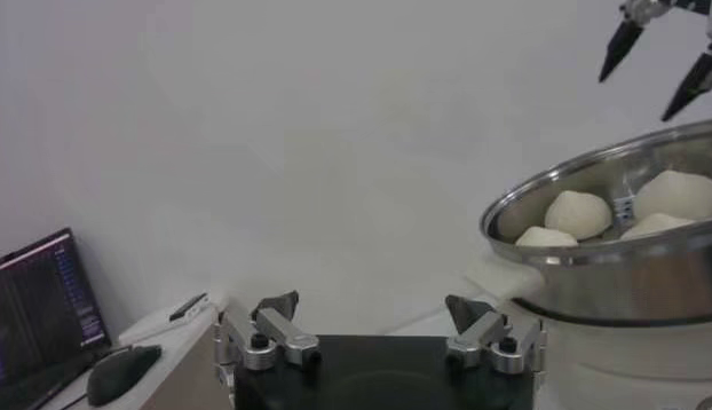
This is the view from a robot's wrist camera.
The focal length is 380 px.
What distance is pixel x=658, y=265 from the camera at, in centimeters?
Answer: 26.9 cm, roughly.
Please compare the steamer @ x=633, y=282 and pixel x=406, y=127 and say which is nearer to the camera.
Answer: The nearer one is the steamer @ x=633, y=282.
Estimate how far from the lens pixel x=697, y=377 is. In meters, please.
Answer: Close to 0.287 m.
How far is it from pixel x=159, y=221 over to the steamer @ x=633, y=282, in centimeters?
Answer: About 74.6 cm.
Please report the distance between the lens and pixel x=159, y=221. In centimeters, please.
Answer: The depth is 73.2 cm.
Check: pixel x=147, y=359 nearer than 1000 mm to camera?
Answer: yes
